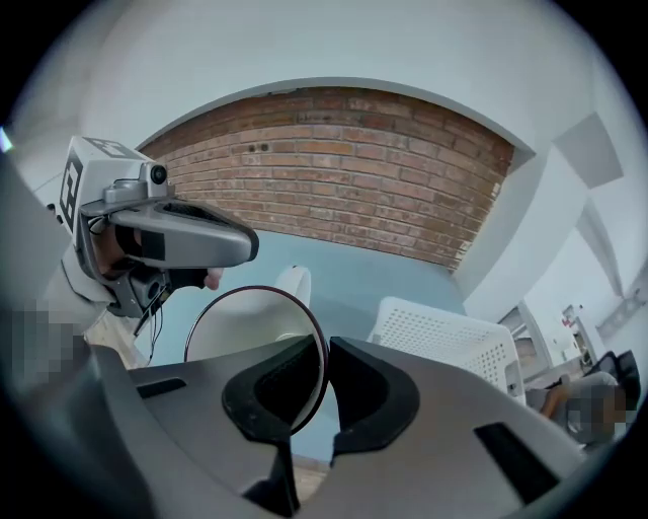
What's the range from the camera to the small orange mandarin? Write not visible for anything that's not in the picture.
not visible
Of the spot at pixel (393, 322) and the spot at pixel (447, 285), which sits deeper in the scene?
The spot at pixel (447, 285)
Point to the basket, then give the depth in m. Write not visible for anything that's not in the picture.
(447, 340), 0.287 m
